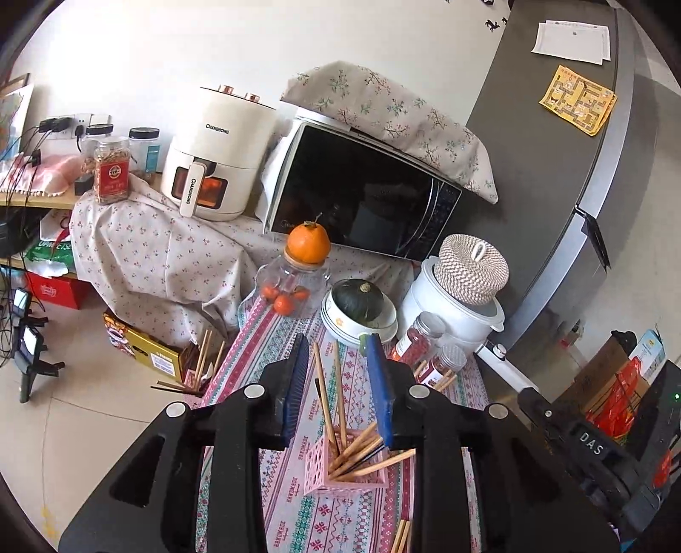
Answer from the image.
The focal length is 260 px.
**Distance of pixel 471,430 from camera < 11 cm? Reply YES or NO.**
YES

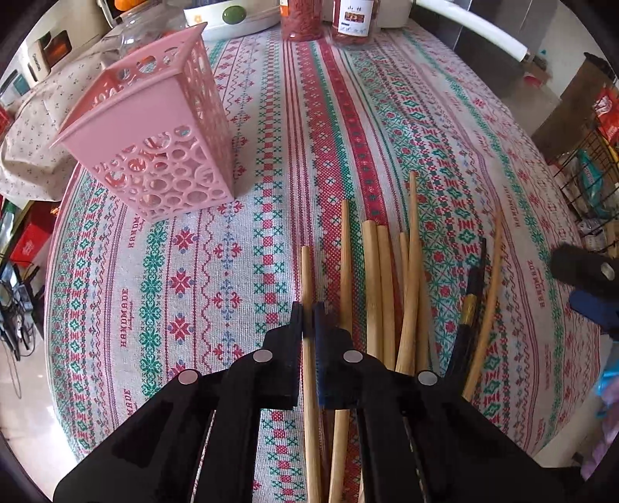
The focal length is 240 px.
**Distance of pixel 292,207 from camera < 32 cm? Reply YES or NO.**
YES

